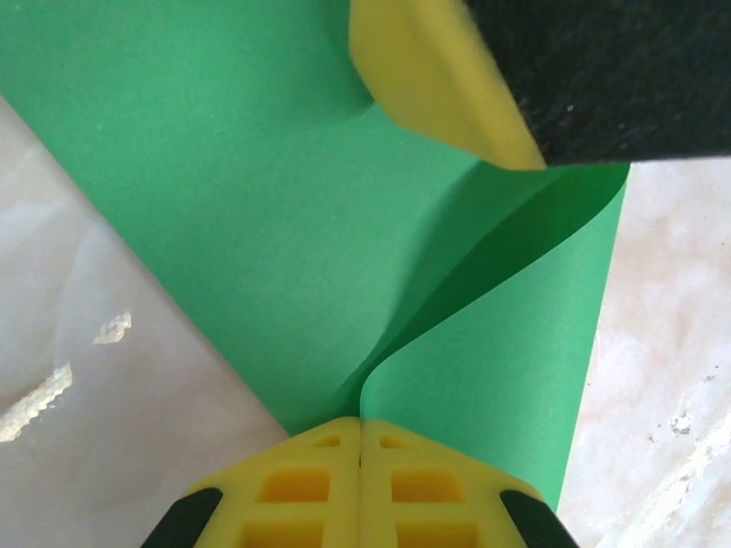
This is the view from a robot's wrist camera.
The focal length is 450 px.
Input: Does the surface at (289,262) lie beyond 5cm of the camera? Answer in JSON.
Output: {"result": true}
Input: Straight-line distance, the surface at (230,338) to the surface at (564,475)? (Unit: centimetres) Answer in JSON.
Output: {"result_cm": 9.3}
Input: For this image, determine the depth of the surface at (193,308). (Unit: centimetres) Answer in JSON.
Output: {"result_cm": 8.4}
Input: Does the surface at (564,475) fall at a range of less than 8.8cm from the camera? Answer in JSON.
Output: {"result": false}
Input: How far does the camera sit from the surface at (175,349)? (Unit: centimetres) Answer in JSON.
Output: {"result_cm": 8.5}
